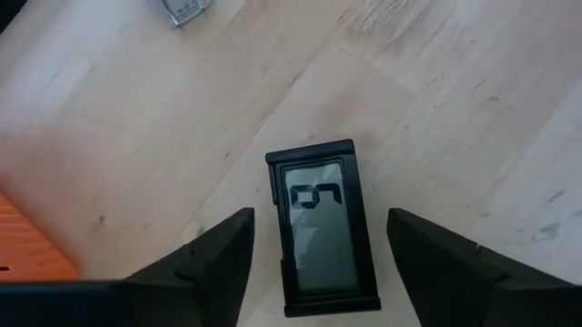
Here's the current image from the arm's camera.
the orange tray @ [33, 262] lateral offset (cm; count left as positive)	+12
